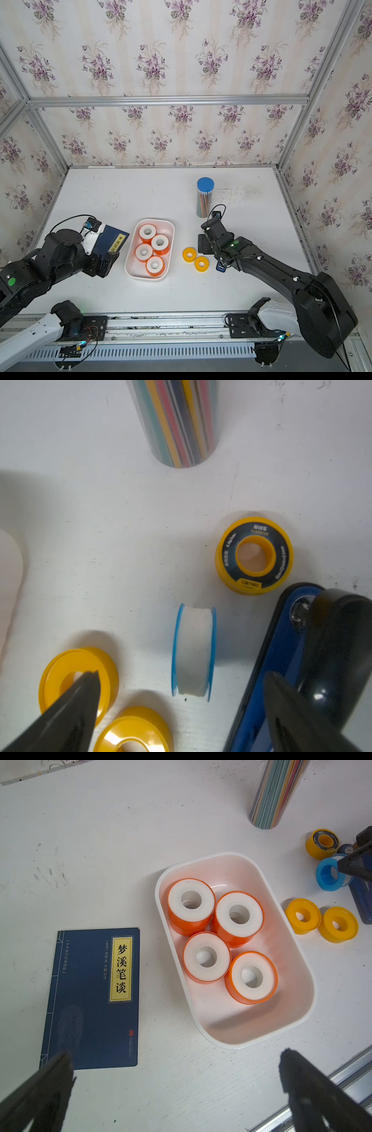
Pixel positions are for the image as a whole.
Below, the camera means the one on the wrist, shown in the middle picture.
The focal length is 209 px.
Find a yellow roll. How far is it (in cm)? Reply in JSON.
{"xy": [58, 679], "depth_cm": 15.7}
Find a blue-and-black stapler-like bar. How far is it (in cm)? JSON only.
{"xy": [257, 702], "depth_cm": 14.6}
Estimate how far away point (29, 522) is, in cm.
20.2
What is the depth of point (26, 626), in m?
0.184
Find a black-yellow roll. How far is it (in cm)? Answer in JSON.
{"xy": [254, 555], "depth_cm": 16.8}
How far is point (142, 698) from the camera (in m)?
0.163
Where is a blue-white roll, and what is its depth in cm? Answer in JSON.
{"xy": [194, 650], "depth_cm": 11.7}
